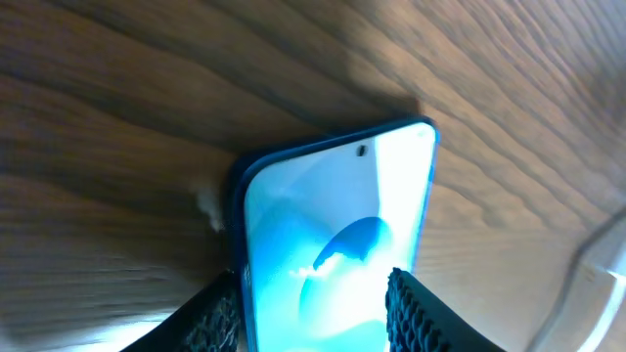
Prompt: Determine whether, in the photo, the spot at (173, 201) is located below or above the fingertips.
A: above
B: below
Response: A: above

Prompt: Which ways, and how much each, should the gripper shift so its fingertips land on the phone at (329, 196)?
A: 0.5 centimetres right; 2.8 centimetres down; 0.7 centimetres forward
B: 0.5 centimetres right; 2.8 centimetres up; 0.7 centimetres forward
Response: B: 0.5 centimetres right; 2.8 centimetres up; 0.7 centimetres forward

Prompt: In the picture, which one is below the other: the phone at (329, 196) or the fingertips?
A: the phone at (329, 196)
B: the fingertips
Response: B: the fingertips

